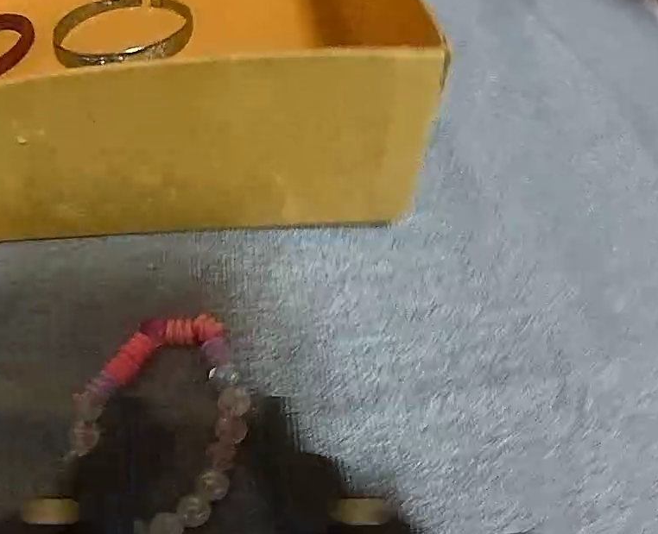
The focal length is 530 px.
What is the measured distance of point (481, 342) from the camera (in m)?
0.144

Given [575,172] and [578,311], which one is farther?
[575,172]

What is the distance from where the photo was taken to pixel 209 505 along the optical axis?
111 mm

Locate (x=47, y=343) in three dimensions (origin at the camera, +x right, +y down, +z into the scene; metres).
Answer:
(-0.075, 0.021, 0.128)

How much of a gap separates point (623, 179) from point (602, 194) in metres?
0.019

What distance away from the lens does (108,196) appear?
0.439ft

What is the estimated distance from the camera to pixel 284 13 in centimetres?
22.6

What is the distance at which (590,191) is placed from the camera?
0.183m

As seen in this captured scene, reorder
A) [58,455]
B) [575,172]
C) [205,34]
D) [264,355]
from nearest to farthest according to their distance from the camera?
[58,455]
[264,355]
[575,172]
[205,34]

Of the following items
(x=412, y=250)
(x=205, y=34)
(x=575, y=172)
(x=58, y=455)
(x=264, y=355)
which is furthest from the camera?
(x=205, y=34)

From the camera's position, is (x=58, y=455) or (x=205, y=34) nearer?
(x=58, y=455)

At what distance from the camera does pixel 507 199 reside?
0.575 feet

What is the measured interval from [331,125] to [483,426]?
0.277ft

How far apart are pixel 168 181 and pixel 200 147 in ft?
0.050

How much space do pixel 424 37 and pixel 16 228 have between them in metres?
0.127

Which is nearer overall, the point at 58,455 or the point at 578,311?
the point at 58,455

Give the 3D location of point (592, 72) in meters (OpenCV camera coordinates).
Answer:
(0.138, -0.095, 0.233)

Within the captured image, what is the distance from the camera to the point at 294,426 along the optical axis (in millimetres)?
124

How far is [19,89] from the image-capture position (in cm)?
9.9

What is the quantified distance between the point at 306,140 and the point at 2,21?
7.53 inches

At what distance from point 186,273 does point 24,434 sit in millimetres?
63

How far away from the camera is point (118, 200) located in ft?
0.445

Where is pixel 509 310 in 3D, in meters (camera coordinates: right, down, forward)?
(0.054, 0.013, 0.151)
